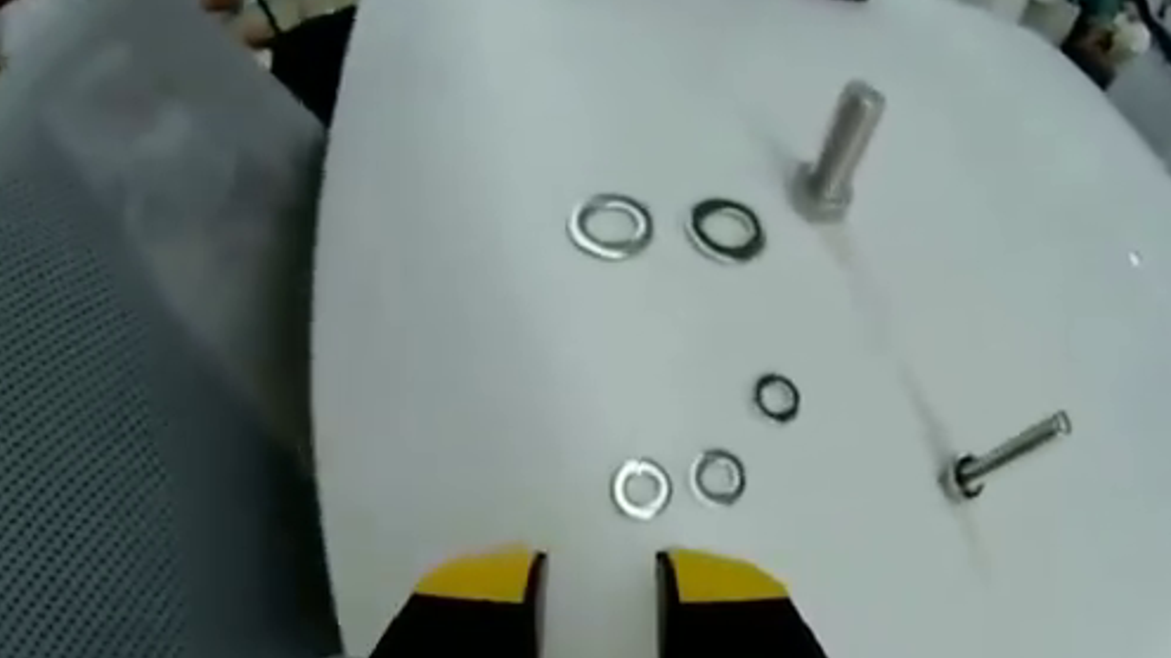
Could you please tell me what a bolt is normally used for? A bolt is normally used to fasten parts together.
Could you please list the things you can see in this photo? Several metal washers or rings and two metal bolts are on a white surface, with yellow and black gripper fingers at the bottom edge.
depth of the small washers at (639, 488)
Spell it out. fifteen centimetres
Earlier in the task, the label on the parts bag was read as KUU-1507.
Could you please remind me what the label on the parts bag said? It said KUU-1507.
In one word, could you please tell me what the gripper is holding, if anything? Nothing
